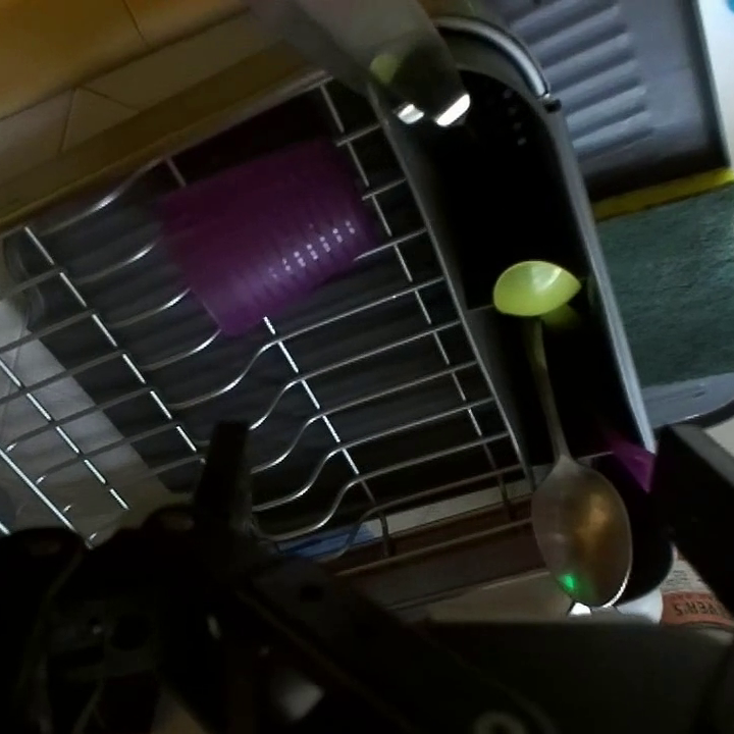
the purple cup located at [270, 240] width across (cm):
8.7
true width of the yellow-green spoon located at [535, 289] (cm):
3.3
the metal spoon located at [582, 529] observed depth (cm):
33.5
